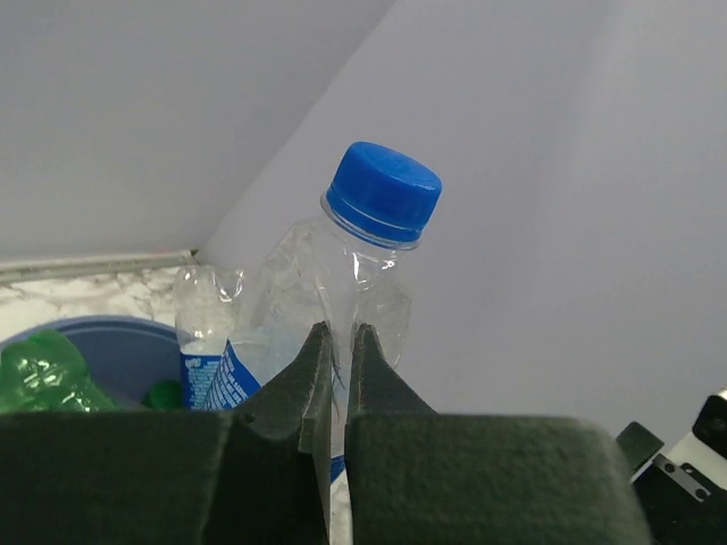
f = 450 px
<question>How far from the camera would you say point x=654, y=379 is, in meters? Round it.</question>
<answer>Looks like 0.64 meters.</answer>
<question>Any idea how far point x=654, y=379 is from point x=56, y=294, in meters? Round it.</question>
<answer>0.88 meters</answer>
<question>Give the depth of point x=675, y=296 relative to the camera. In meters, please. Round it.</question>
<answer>Maybe 0.61 meters.</answer>
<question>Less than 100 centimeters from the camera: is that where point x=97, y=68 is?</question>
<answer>yes</answer>
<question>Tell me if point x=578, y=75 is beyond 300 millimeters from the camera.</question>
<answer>yes</answer>
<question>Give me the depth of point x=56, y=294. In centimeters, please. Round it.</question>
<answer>I'd say 64 centimeters.</answer>
